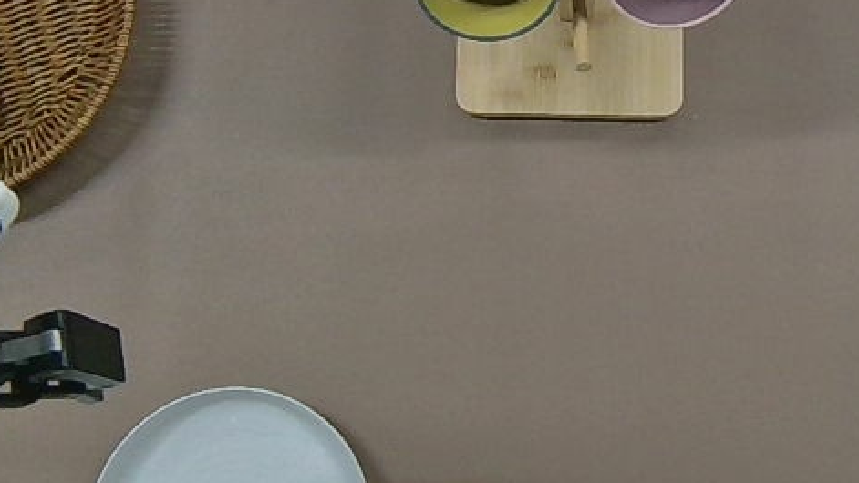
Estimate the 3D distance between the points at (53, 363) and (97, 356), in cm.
3.1
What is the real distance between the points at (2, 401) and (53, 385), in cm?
2.5
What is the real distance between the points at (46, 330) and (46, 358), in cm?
1.2
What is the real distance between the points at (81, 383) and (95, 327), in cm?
3.4
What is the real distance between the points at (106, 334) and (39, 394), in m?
0.039
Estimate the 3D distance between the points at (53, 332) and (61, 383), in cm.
5.1
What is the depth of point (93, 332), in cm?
57.7
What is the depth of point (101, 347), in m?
0.594
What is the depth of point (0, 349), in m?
0.548
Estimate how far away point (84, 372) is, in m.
0.567
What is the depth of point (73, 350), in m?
0.556
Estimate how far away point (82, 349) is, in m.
0.569
